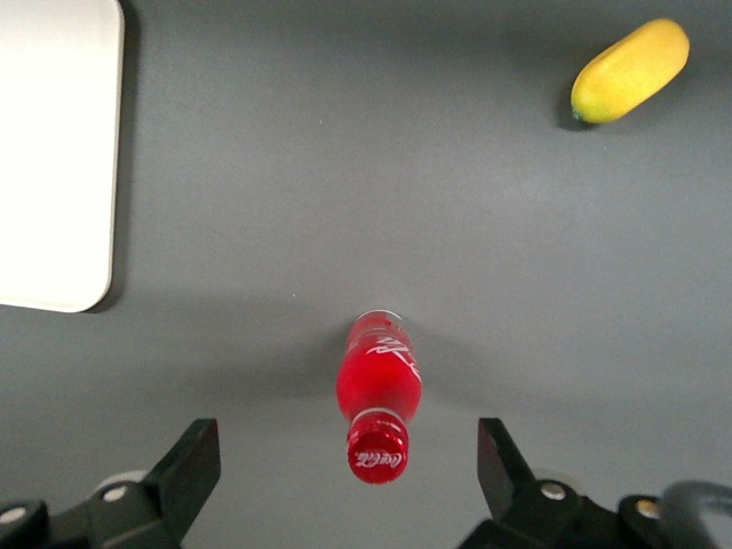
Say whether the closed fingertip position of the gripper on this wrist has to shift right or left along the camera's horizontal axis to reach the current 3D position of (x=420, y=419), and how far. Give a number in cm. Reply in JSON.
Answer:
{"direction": "right", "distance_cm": 5.2}

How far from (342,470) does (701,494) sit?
32.5cm

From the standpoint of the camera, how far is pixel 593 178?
0.36m

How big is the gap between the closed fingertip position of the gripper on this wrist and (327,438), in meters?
0.25

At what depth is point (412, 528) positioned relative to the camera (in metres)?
0.40

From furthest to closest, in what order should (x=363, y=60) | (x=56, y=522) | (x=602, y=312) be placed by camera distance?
(x=602, y=312), (x=363, y=60), (x=56, y=522)

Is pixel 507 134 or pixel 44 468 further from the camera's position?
pixel 44 468

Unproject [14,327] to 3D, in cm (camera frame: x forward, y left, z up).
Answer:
(37.2, 30.4, -4.5)

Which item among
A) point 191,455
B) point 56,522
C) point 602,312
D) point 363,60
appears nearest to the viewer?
point 56,522

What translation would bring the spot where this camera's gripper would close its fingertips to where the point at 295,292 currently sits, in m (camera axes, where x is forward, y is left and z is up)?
(0.214, 0.053, 0.039)

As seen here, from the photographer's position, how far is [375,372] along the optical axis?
226 millimetres

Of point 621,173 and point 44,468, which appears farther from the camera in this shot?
point 44,468

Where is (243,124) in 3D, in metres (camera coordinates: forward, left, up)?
(0.352, 0.103, 0.121)

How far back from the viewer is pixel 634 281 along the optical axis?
37.1cm

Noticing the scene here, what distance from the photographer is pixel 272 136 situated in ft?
1.16

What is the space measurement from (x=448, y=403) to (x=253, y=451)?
17.7 cm

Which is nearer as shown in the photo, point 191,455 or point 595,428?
point 191,455

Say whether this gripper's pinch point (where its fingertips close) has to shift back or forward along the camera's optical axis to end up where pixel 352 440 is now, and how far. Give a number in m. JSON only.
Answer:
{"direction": "forward", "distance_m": 0.026}

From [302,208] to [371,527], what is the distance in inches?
11.46

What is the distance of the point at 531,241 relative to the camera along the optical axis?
366 millimetres

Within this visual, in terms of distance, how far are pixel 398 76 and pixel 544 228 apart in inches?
6.76

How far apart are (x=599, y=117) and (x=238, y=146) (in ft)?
0.92

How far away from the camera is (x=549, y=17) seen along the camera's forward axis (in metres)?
0.34

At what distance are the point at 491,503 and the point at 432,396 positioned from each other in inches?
10.49

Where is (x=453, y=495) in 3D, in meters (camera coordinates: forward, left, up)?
(0.393, -0.074, -0.198)

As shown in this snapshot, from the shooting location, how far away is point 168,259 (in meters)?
0.36

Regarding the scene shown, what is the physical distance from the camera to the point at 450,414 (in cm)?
38.4
